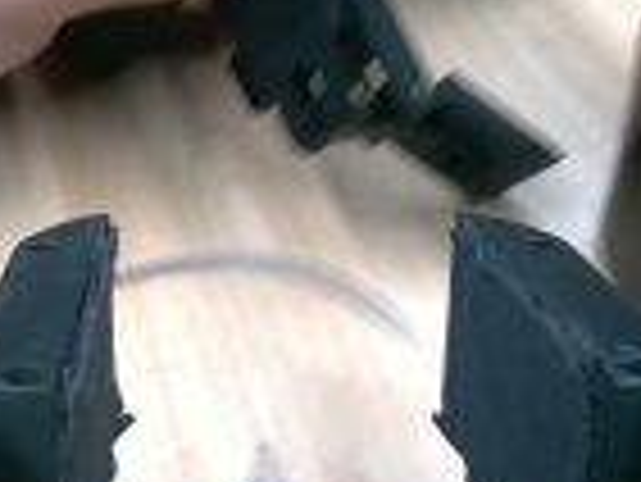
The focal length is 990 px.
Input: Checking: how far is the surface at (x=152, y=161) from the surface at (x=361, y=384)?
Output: 3.7in.
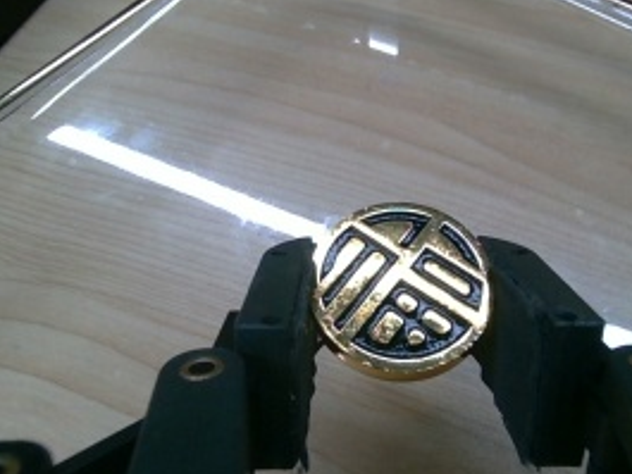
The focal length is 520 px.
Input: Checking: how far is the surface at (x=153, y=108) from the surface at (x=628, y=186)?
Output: 6.4in.
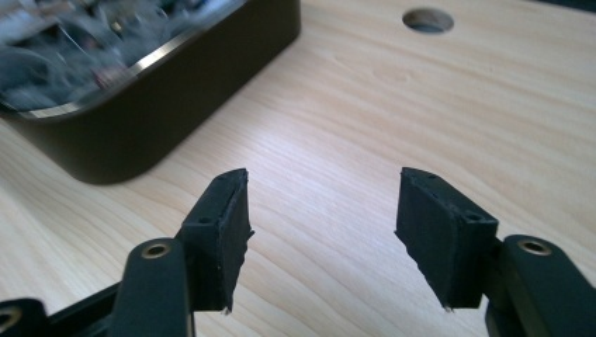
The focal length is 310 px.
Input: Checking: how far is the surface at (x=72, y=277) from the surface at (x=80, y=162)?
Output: 2.6in.
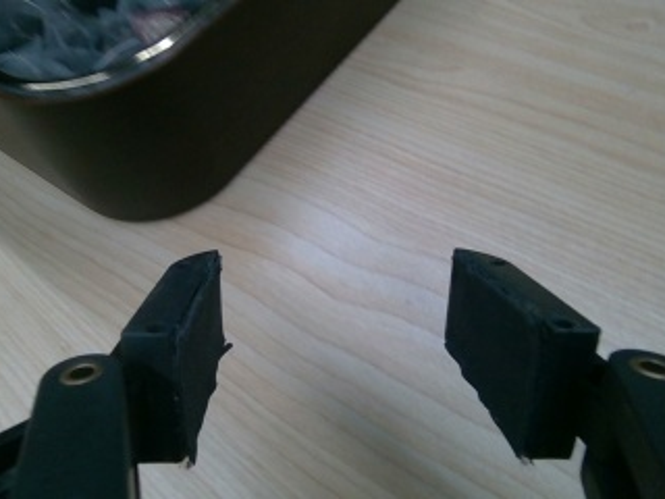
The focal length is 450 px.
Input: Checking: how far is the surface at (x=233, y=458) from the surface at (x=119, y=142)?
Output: 4.1in.
